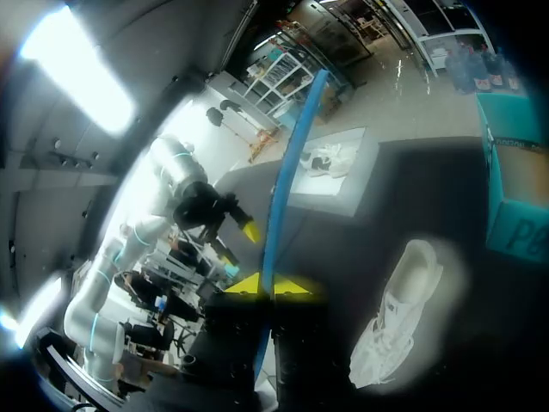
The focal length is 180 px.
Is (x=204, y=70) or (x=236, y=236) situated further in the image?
(x=204, y=70)

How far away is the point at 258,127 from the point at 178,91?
8.136 feet

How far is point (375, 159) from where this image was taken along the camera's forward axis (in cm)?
52.7

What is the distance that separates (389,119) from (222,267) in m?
2.884

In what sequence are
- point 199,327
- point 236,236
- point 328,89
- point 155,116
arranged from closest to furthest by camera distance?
point 236,236 < point 199,327 < point 328,89 < point 155,116

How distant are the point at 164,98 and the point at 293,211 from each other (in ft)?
15.780

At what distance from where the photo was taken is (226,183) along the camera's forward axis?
2.162m

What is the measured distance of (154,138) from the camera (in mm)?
3530

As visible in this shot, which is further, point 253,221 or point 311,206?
point 311,206

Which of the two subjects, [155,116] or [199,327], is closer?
[199,327]

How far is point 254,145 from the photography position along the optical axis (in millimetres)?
4750

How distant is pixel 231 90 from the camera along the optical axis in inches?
165.00

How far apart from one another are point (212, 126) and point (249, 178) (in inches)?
137.96

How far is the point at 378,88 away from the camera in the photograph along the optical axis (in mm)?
2203

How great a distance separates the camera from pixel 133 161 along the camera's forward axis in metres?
3.350

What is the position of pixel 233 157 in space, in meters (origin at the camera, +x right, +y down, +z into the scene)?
(-1.069, -1.268, 4.578)

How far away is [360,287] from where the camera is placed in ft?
1.159

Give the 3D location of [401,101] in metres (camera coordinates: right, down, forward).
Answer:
(1.670, -1.369, 1.639)

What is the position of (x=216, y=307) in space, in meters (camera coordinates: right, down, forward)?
(-0.023, 0.040, 0.061)

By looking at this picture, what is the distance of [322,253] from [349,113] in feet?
9.217

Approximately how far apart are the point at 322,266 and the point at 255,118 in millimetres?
4927

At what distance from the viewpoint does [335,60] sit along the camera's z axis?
3.345 meters

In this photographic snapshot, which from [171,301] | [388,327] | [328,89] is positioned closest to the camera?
[388,327]
